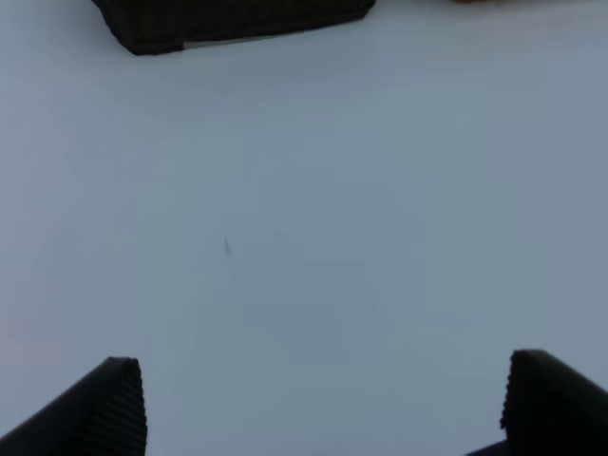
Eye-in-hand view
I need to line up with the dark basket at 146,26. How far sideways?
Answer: 12.9 centimeters left
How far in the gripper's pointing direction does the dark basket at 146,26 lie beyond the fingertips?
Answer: 38.5 centimeters
